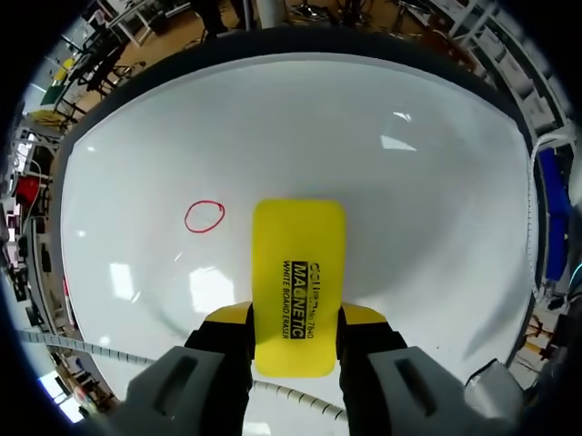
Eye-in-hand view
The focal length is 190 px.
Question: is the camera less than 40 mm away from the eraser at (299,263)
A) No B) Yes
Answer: A

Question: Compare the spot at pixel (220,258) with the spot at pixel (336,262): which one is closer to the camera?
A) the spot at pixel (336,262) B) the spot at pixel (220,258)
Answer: A

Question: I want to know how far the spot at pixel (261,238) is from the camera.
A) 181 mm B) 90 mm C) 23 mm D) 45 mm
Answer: B

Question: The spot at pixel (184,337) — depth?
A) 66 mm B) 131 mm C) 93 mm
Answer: B

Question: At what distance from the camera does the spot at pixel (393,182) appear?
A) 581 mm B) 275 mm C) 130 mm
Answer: C

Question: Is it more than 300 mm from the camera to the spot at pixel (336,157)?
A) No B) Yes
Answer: A

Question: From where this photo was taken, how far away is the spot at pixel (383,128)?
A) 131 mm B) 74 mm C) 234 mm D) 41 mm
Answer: A

